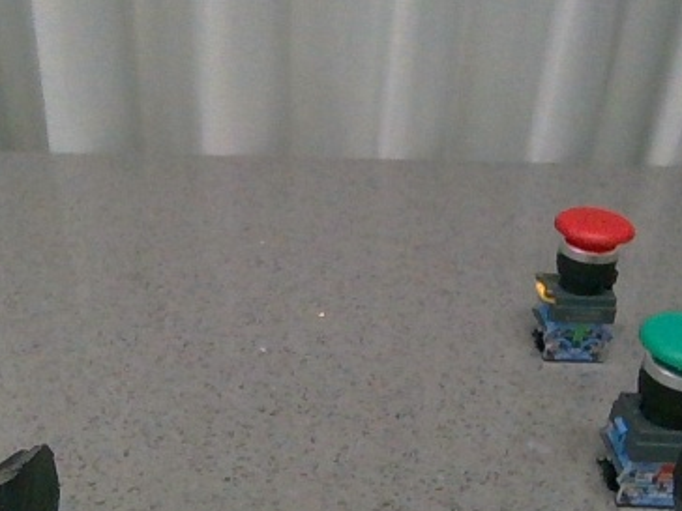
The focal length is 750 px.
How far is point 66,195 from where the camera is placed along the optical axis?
603 millimetres

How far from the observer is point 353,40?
0.676 m

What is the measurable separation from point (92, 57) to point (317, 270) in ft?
1.090

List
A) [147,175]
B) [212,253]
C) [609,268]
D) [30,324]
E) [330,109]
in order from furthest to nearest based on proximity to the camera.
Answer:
[330,109], [147,175], [212,253], [30,324], [609,268]

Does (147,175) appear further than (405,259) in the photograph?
Yes

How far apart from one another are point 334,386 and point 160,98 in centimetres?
42.4

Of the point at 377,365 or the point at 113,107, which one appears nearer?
the point at 377,365

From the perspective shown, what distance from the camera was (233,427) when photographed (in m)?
0.340

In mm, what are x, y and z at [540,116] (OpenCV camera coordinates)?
(178, -124, 698)

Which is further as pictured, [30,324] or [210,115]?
[210,115]

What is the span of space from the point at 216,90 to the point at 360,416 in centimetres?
41.0

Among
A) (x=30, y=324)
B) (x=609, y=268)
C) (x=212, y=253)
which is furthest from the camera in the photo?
(x=212, y=253)

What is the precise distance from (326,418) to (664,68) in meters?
0.514

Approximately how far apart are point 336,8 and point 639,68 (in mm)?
278

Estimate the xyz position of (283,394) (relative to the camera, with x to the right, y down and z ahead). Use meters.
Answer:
(-0.028, 0.068, 0.365)

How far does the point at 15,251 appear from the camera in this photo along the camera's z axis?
0.502 metres

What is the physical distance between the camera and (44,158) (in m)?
0.687

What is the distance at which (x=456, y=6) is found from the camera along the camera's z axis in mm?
668

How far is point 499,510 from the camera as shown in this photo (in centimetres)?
30.0

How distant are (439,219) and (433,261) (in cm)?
7.7

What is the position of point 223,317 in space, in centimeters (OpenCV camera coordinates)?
(-6.9, 3.6, 43.2)

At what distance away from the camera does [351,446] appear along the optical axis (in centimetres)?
33.1

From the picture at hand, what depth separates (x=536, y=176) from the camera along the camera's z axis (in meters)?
0.686
